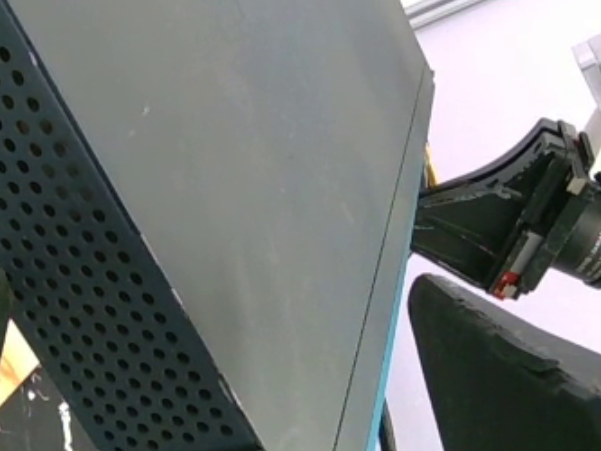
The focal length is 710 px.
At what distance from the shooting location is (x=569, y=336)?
925mm

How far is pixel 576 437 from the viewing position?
0.089m

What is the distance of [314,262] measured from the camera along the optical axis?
0.212 metres

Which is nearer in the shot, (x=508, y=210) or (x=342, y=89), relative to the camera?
(x=342, y=89)

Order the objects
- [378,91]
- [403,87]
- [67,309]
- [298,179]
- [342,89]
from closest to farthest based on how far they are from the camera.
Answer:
[67,309]
[298,179]
[342,89]
[378,91]
[403,87]

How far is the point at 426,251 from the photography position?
0.456 m

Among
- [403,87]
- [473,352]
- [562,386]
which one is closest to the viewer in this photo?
[562,386]

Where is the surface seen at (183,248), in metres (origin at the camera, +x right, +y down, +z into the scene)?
(-0.025, 0.005, 0.147)

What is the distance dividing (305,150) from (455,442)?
0.416ft

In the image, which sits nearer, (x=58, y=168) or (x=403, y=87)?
(x=58, y=168)

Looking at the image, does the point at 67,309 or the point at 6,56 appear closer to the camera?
the point at 6,56

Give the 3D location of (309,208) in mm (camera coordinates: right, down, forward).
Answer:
(2, -5, 221)

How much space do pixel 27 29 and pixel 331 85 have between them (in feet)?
0.588

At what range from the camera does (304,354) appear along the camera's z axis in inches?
7.30

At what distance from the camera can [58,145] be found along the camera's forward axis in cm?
12.9

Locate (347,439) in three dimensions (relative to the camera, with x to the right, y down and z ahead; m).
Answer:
(0.012, 0.057, 0.194)

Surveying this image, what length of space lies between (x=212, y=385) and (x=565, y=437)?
0.249 ft

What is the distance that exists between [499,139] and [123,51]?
2.915ft

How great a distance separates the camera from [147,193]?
14.1 centimetres

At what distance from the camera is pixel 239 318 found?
16.0 centimetres

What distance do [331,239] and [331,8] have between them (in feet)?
0.473

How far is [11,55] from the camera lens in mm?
122

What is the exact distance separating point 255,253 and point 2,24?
0.275ft
